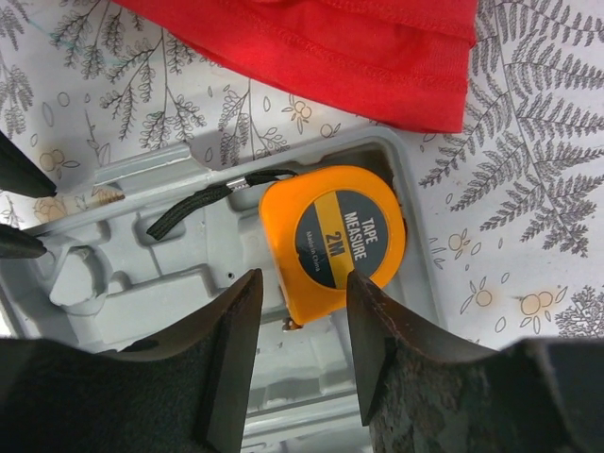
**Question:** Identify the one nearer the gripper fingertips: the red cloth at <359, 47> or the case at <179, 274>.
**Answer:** The case.

